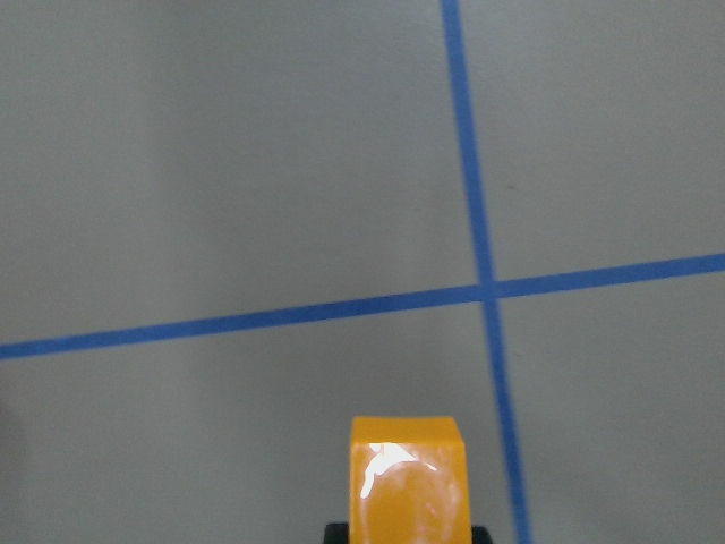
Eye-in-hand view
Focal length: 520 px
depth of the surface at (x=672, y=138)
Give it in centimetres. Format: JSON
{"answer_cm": 28.1}

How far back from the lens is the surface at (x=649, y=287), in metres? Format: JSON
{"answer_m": 0.288}

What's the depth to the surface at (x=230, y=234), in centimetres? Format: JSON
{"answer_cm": 31.0}

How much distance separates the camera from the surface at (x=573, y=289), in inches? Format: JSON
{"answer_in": 11.5}

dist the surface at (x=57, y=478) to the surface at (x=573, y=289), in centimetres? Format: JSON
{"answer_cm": 33.7}

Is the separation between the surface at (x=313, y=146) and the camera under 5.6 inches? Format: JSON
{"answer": false}

